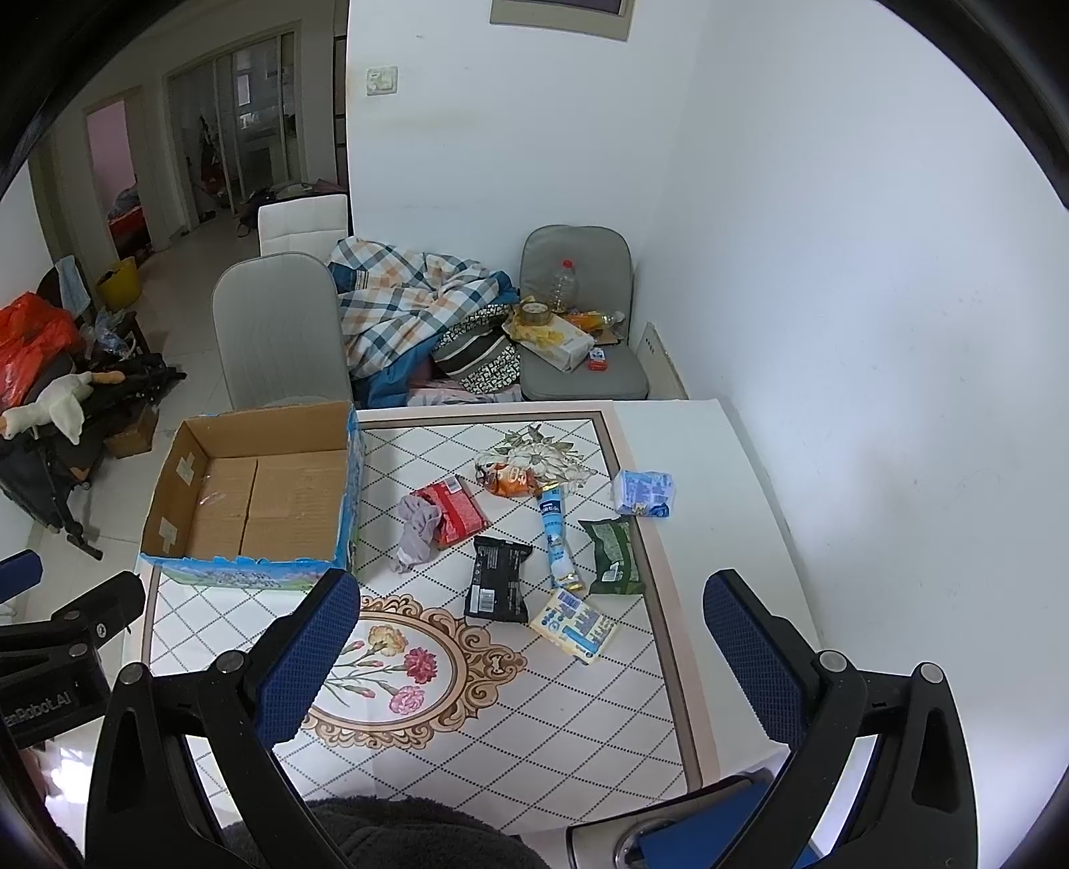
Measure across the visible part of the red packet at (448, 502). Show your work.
Physical size ≈ 9.3 cm
Edges: (439, 481), (465, 539)
Size in the image = √((465 − 439)² + (539 − 481)²) = 64 px
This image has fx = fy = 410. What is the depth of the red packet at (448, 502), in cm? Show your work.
Distance from the camera = focal length × physical size ÷ size in the image = 410 × 9.3 ÷ 64 = 59.6 cm
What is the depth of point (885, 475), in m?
0.436
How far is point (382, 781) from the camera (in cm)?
36.0
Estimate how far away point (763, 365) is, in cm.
72.8
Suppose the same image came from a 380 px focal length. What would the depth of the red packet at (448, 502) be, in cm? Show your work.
Distance from the camera = focal length × physical size ÷ size in the image = 380 × 9.3 ÷ 64 = 55.2 cm
